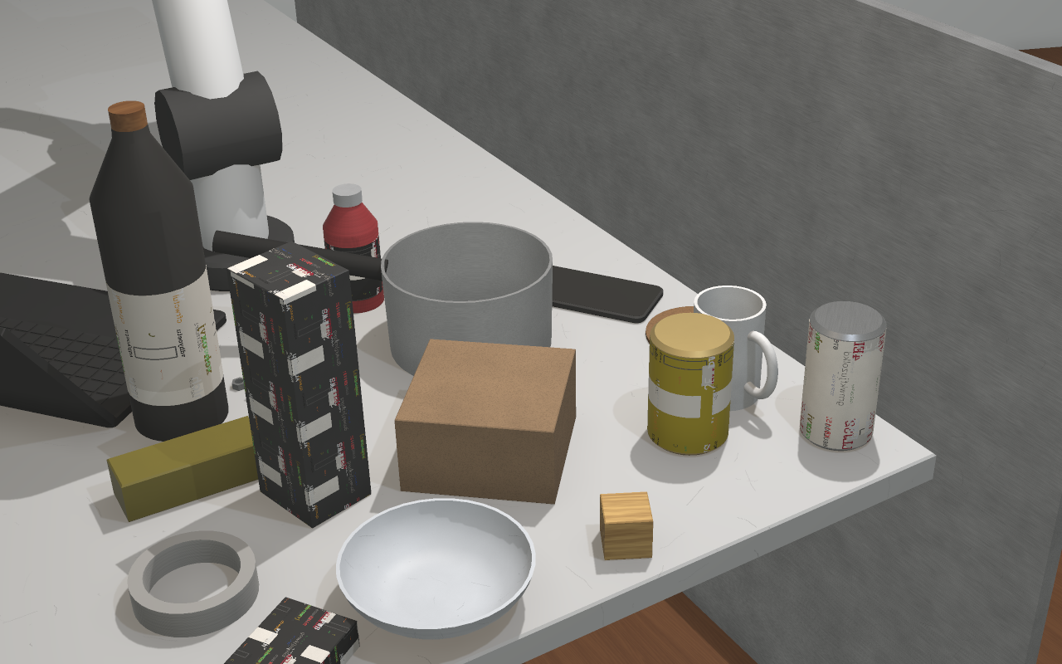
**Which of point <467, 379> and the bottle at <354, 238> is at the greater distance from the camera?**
the bottle at <354, 238>

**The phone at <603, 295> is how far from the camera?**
about 1.49 m

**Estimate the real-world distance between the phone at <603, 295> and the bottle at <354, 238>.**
about 0.27 m

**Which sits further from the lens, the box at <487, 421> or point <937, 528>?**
point <937, 528>

